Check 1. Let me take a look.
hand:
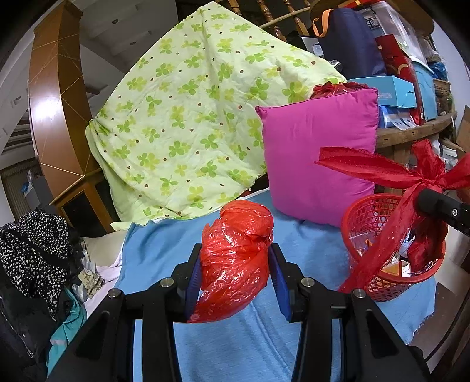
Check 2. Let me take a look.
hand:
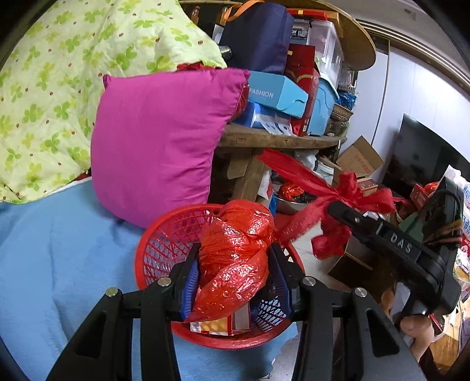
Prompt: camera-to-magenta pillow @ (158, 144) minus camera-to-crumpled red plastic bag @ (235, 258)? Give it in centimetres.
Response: 18.5 centimetres

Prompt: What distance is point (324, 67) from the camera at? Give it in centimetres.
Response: 63.4 centimetres

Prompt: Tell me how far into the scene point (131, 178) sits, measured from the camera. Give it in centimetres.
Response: 30.8 centimetres

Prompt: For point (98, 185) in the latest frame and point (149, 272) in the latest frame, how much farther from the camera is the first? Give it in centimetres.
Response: 16.5 centimetres

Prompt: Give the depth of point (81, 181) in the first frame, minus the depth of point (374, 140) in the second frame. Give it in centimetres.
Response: -88.5 centimetres

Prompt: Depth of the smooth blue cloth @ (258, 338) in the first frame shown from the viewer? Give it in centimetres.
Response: 27.8 centimetres

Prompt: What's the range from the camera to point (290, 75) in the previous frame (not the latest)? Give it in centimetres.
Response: 54.9 centimetres

